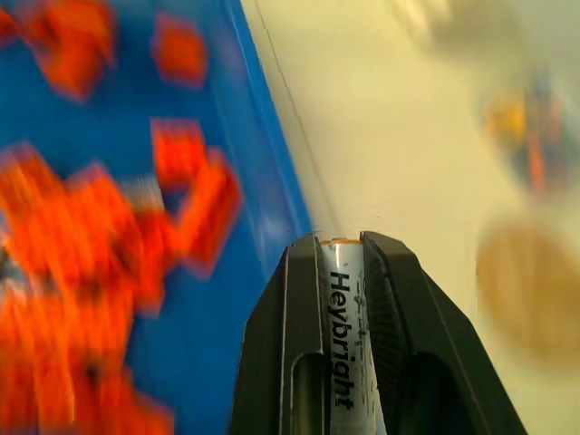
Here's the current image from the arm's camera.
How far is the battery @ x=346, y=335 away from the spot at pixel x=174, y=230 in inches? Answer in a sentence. I'd say 5.6 in.
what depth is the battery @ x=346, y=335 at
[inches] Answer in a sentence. The camera is 3.3 in from the battery @ x=346, y=335.
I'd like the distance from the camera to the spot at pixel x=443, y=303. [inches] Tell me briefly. About 2.6 in.
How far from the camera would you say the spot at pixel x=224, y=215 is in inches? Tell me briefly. Somewhere near 8.8 in.
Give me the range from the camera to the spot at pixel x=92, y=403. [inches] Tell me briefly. 6.3 in from the camera.
